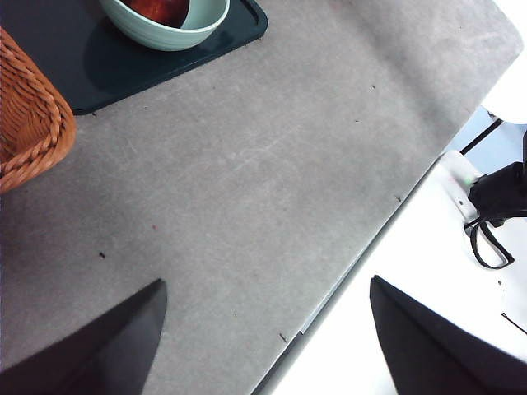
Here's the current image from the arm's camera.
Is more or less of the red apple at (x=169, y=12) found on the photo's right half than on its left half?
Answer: less
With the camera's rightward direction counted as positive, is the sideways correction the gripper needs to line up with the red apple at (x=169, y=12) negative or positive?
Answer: negative
